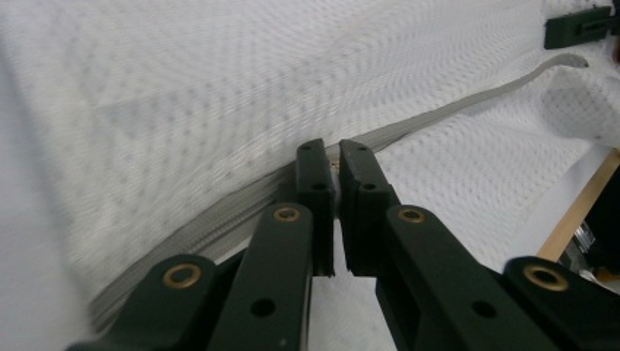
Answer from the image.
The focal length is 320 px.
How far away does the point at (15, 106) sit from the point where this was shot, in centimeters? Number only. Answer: 9.8
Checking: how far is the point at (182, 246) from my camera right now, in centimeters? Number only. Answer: 9.4
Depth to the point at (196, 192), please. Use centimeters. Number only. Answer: 9.9
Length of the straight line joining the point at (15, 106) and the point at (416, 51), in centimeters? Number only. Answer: 18.4
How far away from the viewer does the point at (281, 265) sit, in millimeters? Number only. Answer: 60
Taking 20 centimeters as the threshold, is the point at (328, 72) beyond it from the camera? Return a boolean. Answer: false
